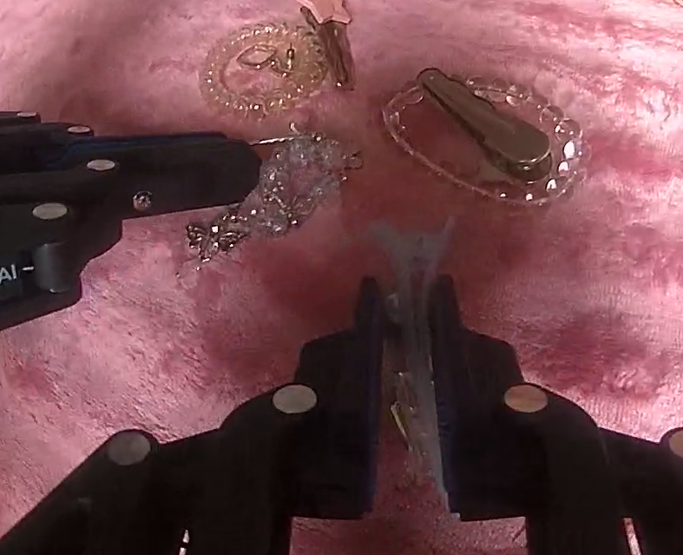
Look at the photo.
**Question:** Camera-to-surface at (220, 435) range?
**Answer:** That's 7.8 cm.

**Question:** What depth would a depth sensor at the camera report for the surface at (384, 169)?
**Answer:** It's about 15.8 cm away.

**Question:** What depth does the camera see the surface at (275, 148) at?
**Answer:** About 16.9 cm.

**Question:** From where this photo was taken, how far away is the surface at (559, 260)?
**Answer:** Looks like 13.3 cm.

